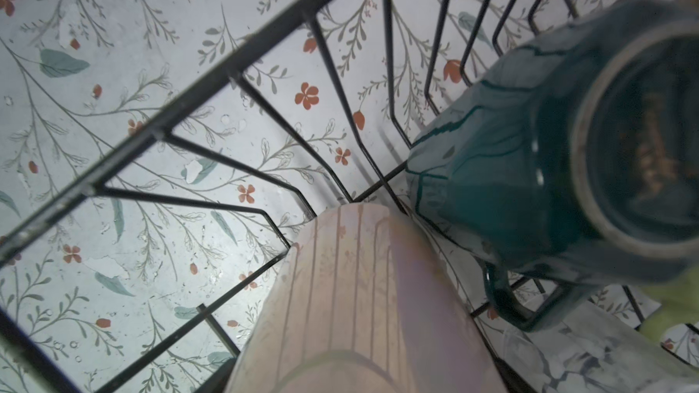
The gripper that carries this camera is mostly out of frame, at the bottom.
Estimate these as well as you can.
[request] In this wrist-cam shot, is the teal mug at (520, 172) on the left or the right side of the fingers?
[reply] right
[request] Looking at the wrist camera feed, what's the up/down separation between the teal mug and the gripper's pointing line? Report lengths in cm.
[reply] Jog 7.0 cm up.
